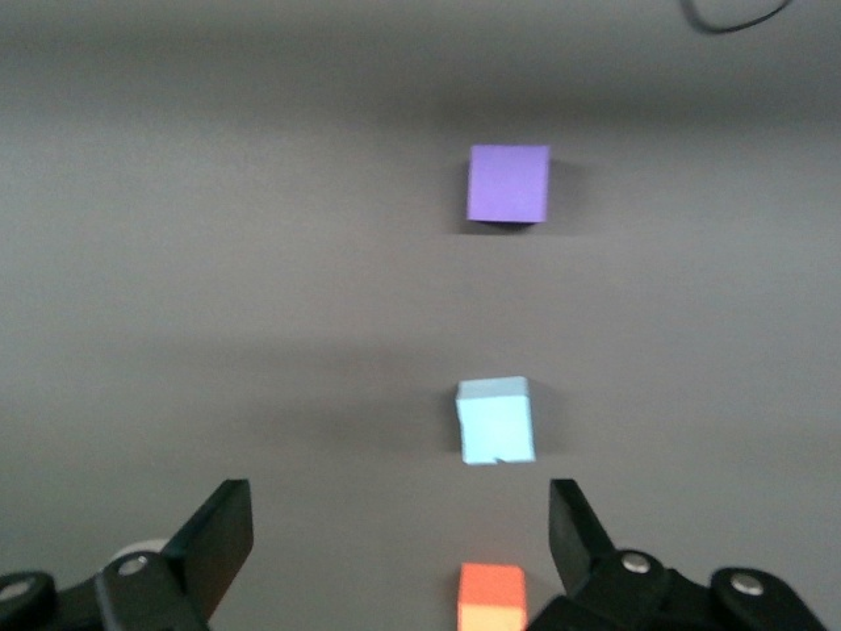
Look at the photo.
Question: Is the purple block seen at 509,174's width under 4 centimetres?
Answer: no

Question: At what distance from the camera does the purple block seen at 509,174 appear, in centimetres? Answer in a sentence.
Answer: The z-distance from the camera to the purple block seen at 509,174 is 41.4 centimetres.

